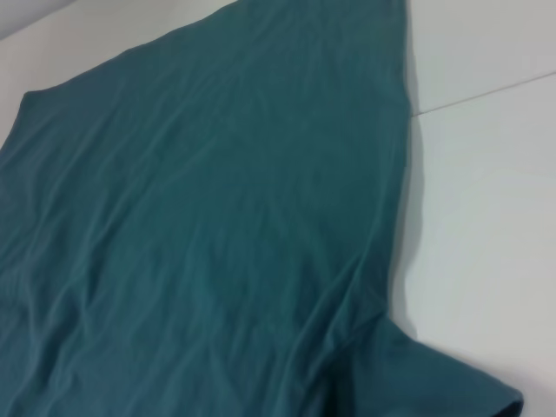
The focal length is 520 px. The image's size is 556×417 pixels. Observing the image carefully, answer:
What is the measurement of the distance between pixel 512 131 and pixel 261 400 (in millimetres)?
209

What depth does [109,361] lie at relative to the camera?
0.347 meters

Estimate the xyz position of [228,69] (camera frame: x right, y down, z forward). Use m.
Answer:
(-0.054, -0.142, 0.527)

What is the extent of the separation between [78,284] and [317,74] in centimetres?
25.9

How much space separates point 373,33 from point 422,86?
9.4cm

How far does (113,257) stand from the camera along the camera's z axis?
1.372ft

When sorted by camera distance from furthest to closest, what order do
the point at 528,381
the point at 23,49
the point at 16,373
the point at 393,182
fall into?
the point at 23,49 → the point at 16,373 → the point at 393,182 → the point at 528,381

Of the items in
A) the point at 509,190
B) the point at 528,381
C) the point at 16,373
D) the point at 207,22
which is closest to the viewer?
the point at 528,381

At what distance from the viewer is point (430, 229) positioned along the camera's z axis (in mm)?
296

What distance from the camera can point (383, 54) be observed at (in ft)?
1.375

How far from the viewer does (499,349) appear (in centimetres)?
23.9

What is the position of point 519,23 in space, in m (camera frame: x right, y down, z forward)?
(0.164, -0.131, 0.369)

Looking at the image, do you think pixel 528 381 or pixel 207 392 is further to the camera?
pixel 207 392

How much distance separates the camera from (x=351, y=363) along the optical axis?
0.261 meters

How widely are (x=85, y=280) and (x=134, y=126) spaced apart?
0.192m

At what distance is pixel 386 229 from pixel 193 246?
146 mm

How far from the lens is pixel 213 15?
631 mm

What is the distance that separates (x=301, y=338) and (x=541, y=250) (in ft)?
0.424

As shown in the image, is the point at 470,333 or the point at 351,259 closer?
the point at 470,333

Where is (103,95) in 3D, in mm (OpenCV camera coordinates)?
(-212, -136, 629)

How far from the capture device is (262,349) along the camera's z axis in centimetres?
29.3

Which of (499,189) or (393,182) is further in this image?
(393,182)

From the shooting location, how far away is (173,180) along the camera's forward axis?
44.8 cm
